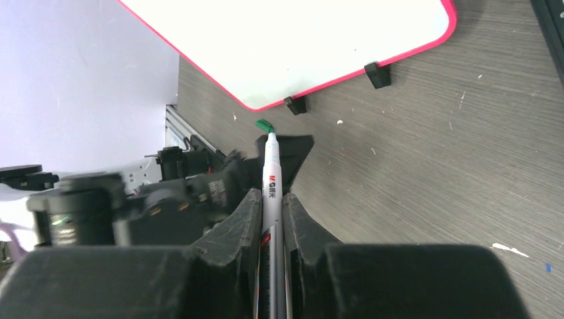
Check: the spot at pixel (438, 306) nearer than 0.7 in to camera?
No

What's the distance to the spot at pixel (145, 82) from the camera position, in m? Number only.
0.855

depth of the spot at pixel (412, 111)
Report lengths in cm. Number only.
32.1

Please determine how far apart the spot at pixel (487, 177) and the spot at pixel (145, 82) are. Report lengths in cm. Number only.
87.1

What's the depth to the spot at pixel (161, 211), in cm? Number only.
24.9

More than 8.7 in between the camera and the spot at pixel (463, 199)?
Yes

